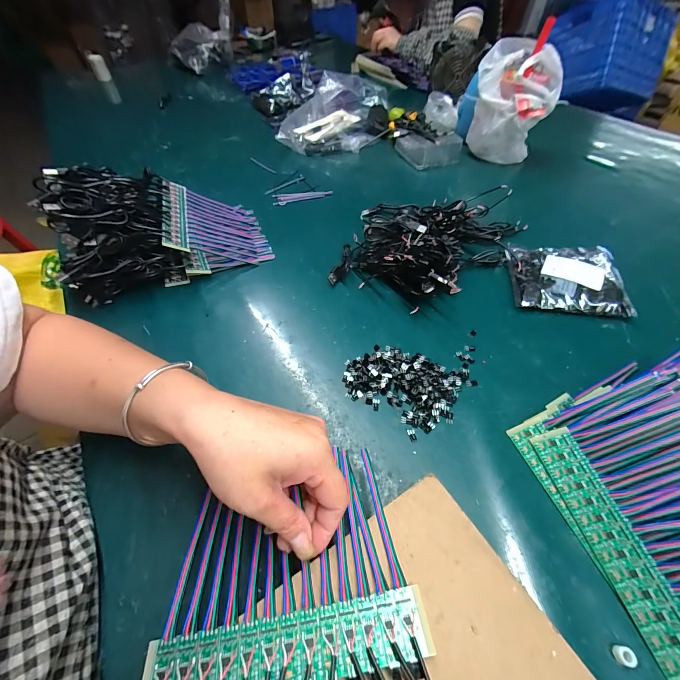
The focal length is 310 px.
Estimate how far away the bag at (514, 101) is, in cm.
61.6
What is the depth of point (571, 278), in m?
0.414
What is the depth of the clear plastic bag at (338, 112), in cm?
78.3
